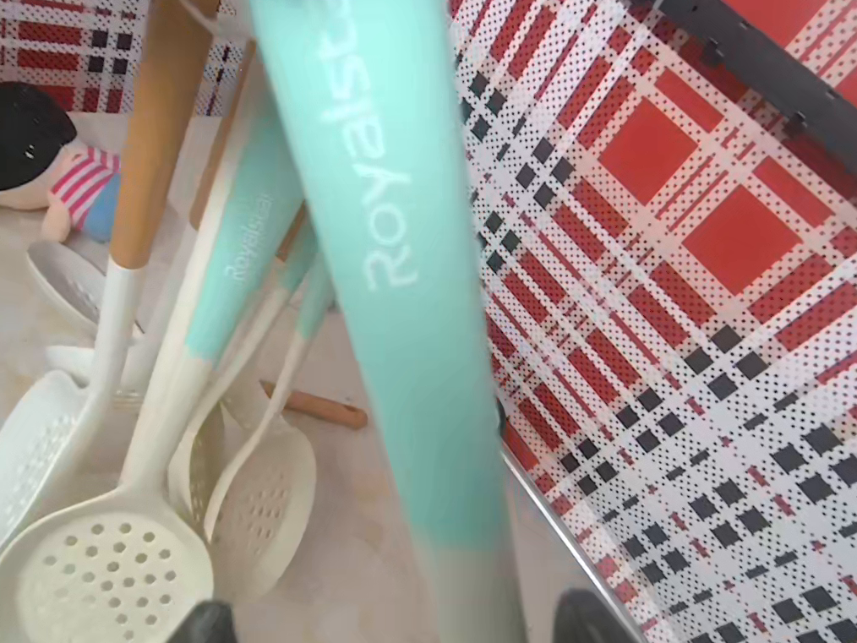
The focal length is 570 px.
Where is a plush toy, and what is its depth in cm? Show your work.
Location: (26, 163)
Edge pixels: (13, 208), (70, 120)
Size in the image = √((70 − 13)² + (208 − 120)²) = 105 px
Real size ≈ 9.8 cm
Depth = focal length × real size ÷ size in the image = 570 × 9.8 ÷ 105 = 53.2 cm
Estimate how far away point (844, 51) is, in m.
0.431
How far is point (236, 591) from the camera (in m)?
0.350
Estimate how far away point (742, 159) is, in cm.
49.6
